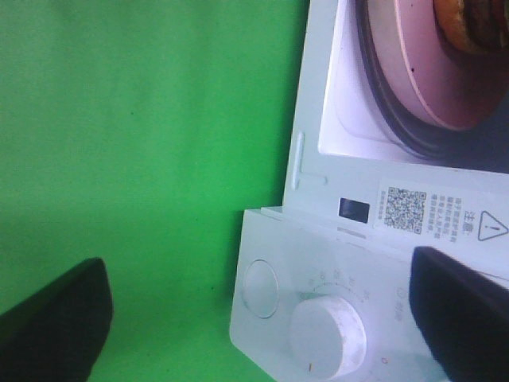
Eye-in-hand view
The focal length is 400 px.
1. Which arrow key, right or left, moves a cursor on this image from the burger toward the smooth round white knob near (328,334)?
left
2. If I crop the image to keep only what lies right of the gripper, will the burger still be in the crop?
yes
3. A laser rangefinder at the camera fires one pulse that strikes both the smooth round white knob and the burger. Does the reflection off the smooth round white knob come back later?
no
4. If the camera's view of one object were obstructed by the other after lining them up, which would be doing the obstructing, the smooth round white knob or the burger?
the smooth round white knob
